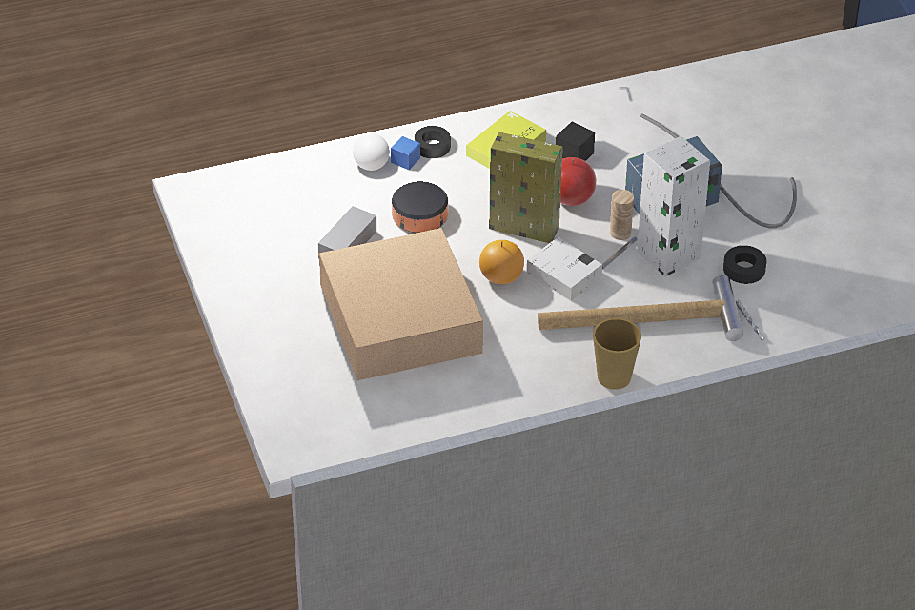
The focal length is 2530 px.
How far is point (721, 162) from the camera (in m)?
3.905
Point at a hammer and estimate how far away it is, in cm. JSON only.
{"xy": [657, 313], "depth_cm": 363.8}
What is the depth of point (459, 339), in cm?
357.4
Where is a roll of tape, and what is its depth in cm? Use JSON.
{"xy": [433, 135], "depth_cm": 393.4}
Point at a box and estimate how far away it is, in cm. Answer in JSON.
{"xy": [564, 268], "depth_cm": 369.6}
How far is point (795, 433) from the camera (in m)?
3.416
